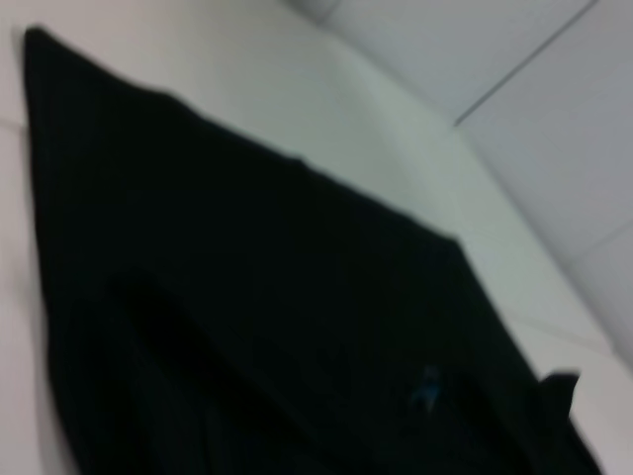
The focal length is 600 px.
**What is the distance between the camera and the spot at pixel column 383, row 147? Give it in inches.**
30.0 in

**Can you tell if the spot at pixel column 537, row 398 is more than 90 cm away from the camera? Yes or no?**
no

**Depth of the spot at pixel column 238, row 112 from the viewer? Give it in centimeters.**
53.2 cm

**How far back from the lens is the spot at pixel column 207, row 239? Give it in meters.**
0.368 m

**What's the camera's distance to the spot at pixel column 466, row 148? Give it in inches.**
43.4 in

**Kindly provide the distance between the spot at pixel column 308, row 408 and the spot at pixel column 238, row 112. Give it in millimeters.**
295 mm

